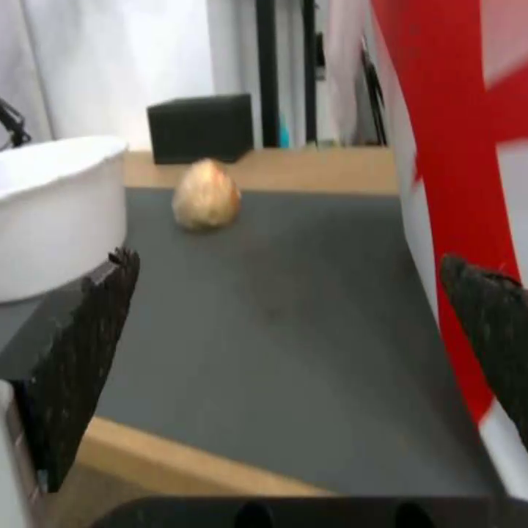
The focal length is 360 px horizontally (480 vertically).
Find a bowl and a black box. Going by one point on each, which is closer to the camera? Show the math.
Bowl: pixel (15, 222), depth: about 33.0 cm
Black box: pixel (194, 129), depth: about 74.8 cm
Compare the depths: 33.0 < 74.8
Answer: bowl
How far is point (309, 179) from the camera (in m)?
0.613
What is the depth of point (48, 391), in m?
0.075
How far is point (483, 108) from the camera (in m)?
0.146
